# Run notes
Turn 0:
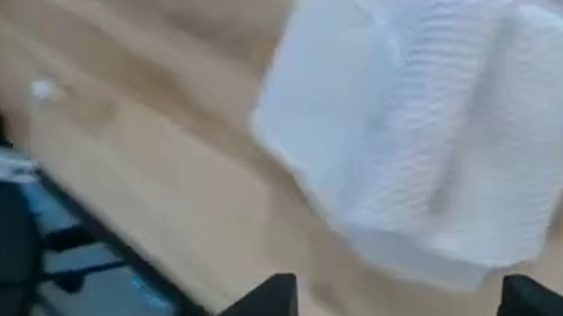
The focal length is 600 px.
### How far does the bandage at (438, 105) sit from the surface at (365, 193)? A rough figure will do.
Looks like 3 centimeters.

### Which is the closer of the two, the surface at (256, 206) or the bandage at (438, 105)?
The closer one is the bandage at (438, 105).

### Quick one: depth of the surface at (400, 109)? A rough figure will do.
Around 17 centimeters.

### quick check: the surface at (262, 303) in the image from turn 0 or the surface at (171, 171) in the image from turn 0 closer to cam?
The surface at (262, 303) in the image from turn 0, it seems.

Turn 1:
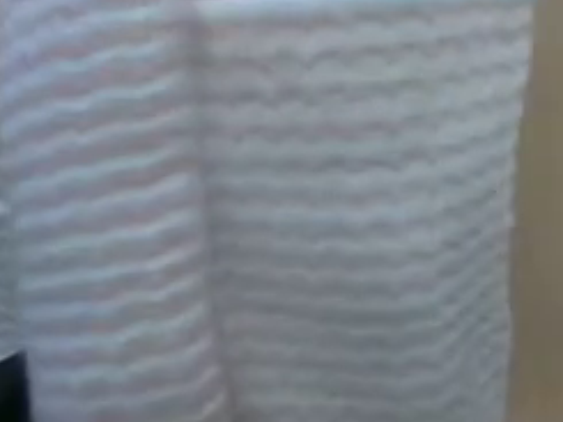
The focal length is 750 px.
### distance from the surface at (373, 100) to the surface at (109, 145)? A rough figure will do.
About 3 centimeters apart.

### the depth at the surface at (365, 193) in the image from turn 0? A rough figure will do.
I'd estimate 18 centimeters.

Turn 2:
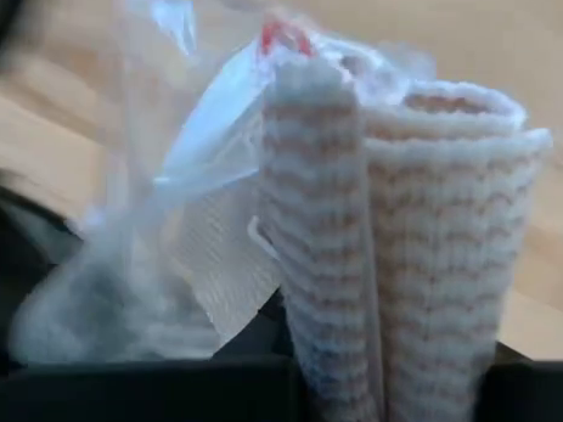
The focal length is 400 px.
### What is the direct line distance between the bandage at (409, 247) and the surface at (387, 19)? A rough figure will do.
Approximately 17 centimeters.

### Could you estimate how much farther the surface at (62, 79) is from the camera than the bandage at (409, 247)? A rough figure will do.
It's 24 centimeters deeper.

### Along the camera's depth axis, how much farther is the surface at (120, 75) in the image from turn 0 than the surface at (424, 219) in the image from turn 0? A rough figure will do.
I'd say 22 centimeters.

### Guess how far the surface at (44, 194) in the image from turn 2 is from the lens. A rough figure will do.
The depth is 37 centimeters.

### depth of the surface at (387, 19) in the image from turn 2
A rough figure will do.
Looks like 19 centimeters.

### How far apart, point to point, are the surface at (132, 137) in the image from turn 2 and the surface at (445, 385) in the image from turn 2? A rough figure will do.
Approximately 29 centimeters.

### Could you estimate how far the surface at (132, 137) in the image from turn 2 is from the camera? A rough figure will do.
The surface at (132, 137) in the image from turn 2 sits about 29 centimeters away.

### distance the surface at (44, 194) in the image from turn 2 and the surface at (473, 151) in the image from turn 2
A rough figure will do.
About 40 centimeters apart.

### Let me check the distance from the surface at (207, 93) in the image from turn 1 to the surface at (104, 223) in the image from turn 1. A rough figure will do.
2 centimeters

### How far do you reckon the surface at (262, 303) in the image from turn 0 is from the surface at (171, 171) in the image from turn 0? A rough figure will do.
Around 28 centimeters.

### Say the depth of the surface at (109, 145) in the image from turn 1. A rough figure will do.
It's roughly 8 centimeters from the lens.

